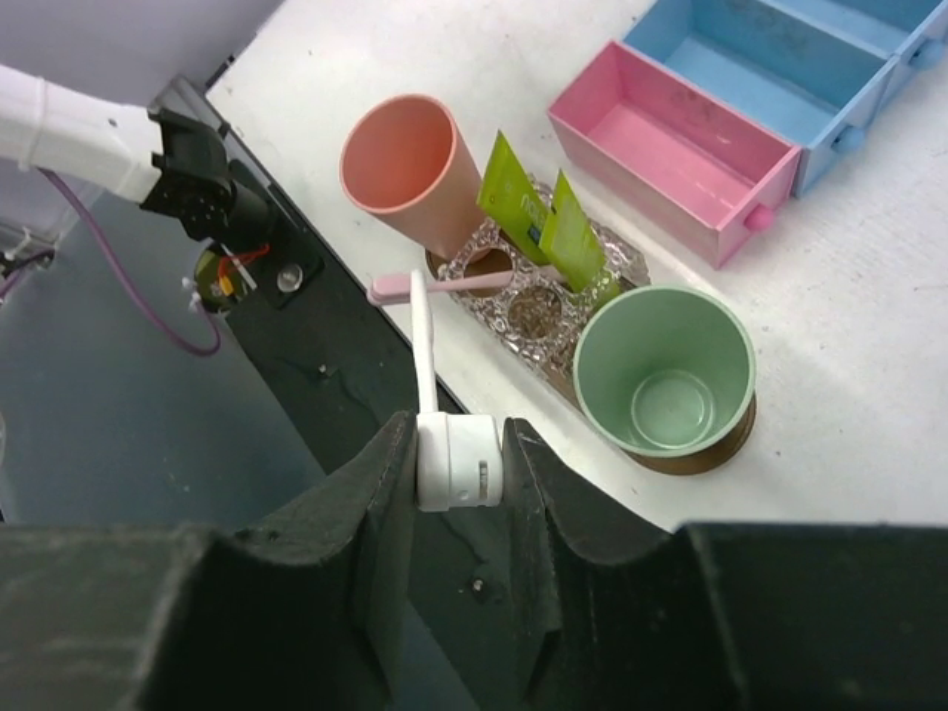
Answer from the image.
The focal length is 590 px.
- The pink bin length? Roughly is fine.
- Around 18 centimetres
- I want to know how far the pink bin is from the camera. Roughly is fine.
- Around 46 centimetres
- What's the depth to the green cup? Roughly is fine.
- Around 40 centimetres
